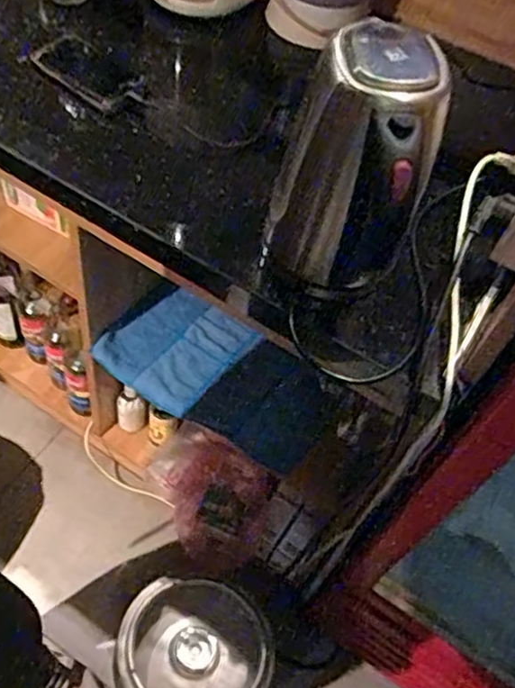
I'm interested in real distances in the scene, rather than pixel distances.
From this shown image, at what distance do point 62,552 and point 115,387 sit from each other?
362 millimetres

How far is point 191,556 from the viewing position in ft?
4.128

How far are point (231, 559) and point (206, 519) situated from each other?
0.303ft

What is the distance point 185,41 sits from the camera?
3.239 ft

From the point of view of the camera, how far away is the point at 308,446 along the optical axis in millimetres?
979

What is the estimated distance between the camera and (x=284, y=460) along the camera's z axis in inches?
39.64

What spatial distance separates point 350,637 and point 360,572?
0.235m

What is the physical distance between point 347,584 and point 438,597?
5.74 inches

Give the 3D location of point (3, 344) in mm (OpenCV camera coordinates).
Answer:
(-550, 3, 1367)

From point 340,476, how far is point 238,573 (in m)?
0.393

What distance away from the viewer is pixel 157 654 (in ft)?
3.239

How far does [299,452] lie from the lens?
0.991m

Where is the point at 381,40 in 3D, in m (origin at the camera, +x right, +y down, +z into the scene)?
(0.103, -0.257, 0.595)

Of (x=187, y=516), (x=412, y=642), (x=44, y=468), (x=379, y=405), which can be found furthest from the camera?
(x=44, y=468)

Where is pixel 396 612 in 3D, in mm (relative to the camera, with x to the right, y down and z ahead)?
(213, 418, 1007)

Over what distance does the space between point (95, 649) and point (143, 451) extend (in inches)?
15.20

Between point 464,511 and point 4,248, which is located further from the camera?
point 4,248

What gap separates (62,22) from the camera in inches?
39.40

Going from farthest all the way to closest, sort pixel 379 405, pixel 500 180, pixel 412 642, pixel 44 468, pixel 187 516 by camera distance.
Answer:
pixel 44 468, pixel 187 516, pixel 412 642, pixel 379 405, pixel 500 180

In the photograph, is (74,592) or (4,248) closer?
(4,248)

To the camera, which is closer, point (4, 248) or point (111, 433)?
point (4, 248)

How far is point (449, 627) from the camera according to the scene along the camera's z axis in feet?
3.160

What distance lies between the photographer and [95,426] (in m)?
1.285
